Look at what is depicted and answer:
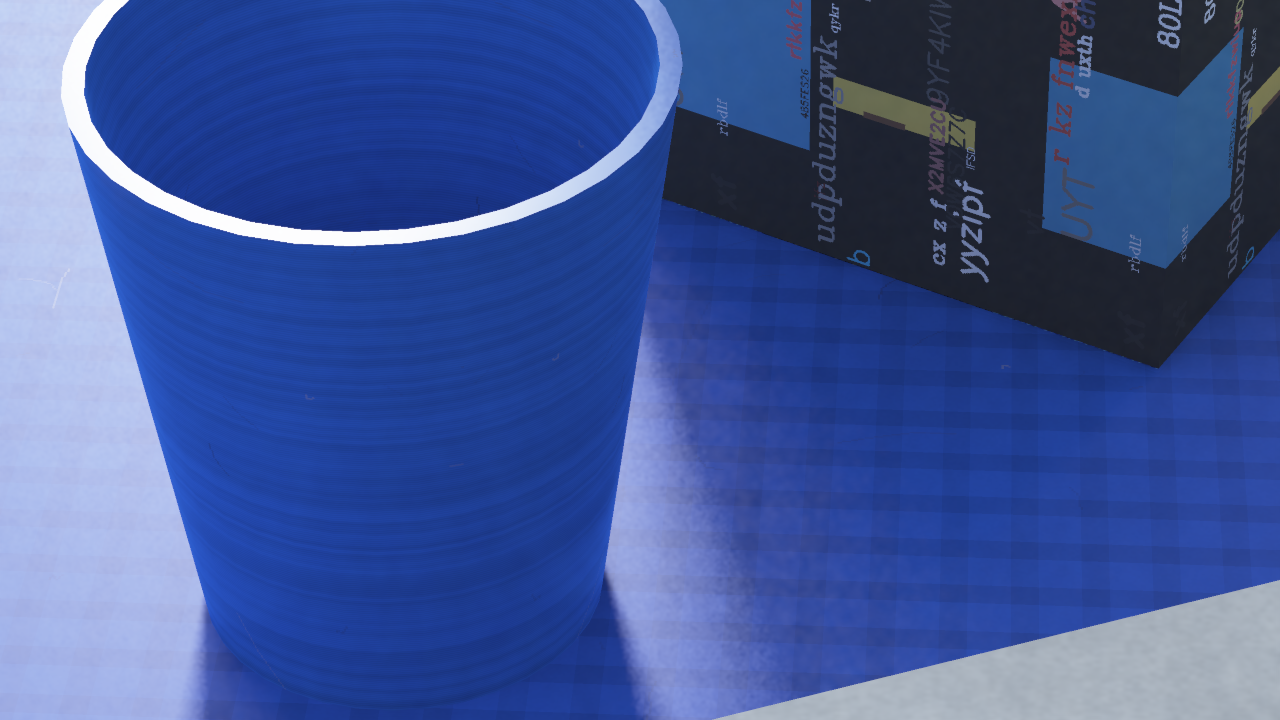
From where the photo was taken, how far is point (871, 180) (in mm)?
677

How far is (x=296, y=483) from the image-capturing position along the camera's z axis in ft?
1.891

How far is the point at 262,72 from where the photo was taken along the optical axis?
61.3cm

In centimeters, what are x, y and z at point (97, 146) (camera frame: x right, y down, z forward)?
(-7.0, -2.8, 56.2)

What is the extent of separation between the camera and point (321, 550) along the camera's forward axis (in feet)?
1.918

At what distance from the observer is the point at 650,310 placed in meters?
0.681

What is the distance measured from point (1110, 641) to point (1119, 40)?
33.2 cm

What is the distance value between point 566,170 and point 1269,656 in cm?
31.1

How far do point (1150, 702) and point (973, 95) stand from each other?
35.6cm

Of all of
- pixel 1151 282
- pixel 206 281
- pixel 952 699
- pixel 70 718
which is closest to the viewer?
pixel 952 699

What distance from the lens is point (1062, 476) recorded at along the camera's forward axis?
2.120 feet

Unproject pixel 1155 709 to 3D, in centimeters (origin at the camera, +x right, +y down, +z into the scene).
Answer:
(3.6, 2.5, 30.7)

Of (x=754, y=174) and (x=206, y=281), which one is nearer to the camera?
(x=206, y=281)

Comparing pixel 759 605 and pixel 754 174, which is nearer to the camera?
pixel 759 605

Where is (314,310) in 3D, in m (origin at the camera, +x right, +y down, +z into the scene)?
(-0.041, -0.006, 0.552)

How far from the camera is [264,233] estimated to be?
1.790 ft

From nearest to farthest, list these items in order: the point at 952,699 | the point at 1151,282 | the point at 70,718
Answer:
the point at 952,699
the point at 70,718
the point at 1151,282

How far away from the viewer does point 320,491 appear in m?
0.576

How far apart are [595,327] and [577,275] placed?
0.013 metres

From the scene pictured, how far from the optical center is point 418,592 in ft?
1.934

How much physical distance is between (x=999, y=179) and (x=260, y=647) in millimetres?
139

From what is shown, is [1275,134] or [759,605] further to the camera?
[1275,134]

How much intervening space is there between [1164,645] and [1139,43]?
0.331m
